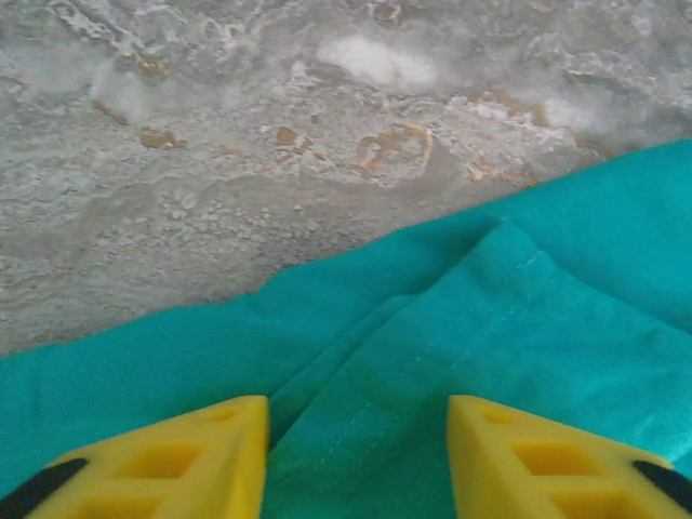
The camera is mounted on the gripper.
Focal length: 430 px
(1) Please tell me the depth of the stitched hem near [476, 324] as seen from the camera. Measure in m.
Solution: 0.095
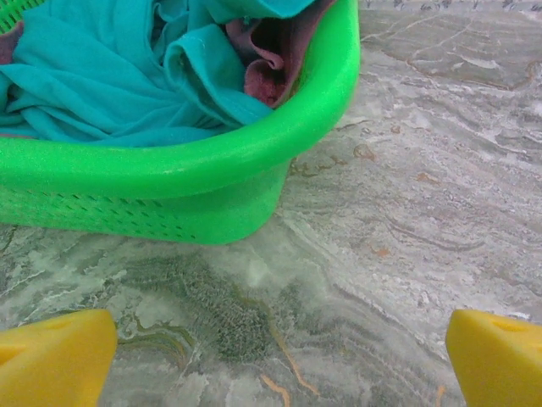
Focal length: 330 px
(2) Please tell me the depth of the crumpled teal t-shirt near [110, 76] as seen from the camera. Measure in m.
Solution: 0.198
